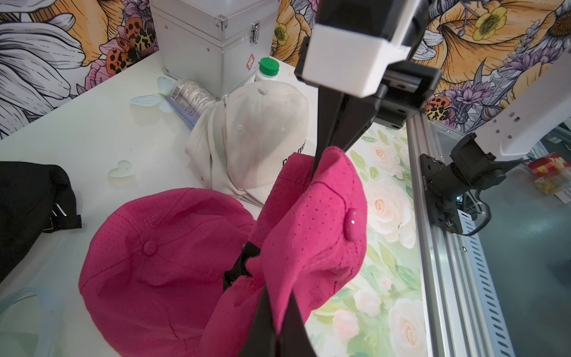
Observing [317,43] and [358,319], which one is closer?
[317,43]

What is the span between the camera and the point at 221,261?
0.789 ft

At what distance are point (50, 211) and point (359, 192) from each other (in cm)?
33.7

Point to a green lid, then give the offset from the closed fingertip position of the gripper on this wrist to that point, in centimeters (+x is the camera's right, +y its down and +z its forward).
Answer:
(268, 70), offset (-2.2, -24.1, 30.1)

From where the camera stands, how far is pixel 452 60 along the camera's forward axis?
55.2cm

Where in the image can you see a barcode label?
(188, 96)

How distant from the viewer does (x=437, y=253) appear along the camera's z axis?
1.267 ft

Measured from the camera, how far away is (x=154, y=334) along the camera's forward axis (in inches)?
7.75

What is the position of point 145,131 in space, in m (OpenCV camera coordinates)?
(-0.251, -0.072, 0.376)

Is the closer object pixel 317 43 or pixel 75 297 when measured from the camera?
pixel 317 43

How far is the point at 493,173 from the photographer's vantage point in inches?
14.57

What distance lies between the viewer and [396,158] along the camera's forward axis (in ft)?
1.685

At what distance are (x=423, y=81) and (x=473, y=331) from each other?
0.403 metres

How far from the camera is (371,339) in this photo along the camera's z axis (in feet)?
0.914

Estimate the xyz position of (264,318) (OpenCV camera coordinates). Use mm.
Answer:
(-5, 47, 69)

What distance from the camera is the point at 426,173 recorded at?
1.603 feet

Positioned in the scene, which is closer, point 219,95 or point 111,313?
point 111,313

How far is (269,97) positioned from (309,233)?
0.262m

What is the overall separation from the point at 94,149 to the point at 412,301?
571 mm
